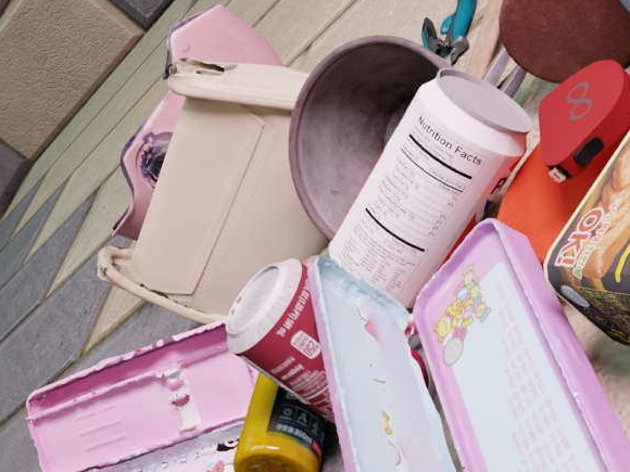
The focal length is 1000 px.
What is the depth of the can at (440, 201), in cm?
59.1
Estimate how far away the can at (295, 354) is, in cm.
57.0
